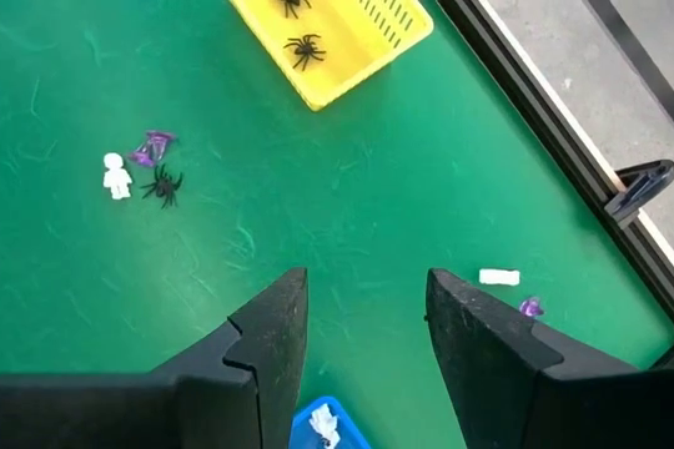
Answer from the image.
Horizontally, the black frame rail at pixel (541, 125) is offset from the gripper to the right.
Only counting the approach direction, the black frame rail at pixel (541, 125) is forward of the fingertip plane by 264 millimeters.
